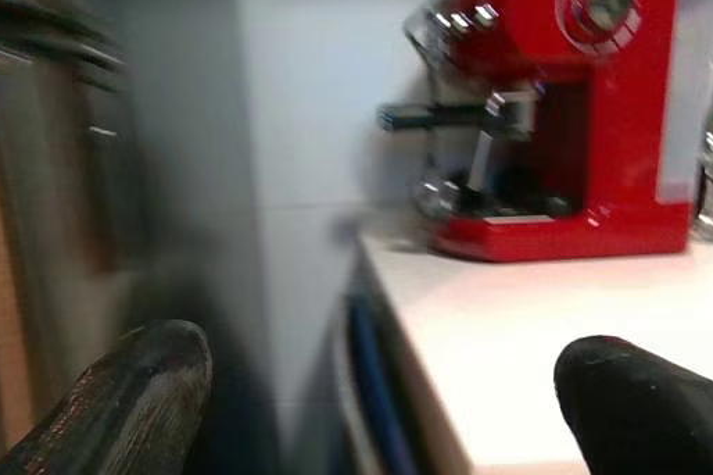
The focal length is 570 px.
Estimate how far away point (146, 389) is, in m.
0.074
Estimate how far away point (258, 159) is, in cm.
71.6
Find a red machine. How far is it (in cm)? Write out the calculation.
Location: (570, 47)
Edge pixels: (382, 112), (702, 112)
Span in pixels = 702 - 382 = 320 px
True span ~ 29.9 cm
Depth = focal length * true span / span in pixels = 570 * 29.9 / 320 = 53.3 cm
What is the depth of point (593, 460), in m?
0.092
